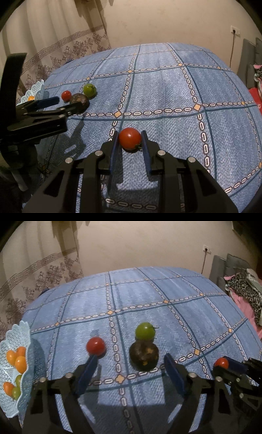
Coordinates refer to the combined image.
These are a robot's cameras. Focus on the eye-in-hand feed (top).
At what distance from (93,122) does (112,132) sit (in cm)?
4.4

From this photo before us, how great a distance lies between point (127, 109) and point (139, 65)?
0.483 ft

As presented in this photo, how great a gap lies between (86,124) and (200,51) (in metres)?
0.410

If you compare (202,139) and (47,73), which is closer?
(202,139)

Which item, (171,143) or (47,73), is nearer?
(171,143)

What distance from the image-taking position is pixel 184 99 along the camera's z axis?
0.146 m

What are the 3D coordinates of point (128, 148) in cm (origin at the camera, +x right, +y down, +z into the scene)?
(-0.2, 4.6, 11.0)

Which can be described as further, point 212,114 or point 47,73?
point 47,73

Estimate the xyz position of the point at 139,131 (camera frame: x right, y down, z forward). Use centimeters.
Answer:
(1.3, 3.2, 13.4)

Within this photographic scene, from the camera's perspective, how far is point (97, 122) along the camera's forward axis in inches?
6.30

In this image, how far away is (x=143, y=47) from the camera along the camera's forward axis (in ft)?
1.243

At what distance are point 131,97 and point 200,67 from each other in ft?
0.622

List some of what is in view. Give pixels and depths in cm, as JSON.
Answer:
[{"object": "blue tablecloth", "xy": [164, 91], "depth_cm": 16.8}]

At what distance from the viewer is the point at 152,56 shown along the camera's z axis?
27.6 cm

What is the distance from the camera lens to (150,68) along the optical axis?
23.2 centimetres

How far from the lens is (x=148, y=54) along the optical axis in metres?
0.298

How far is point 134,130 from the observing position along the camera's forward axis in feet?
0.377

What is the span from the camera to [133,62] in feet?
0.883
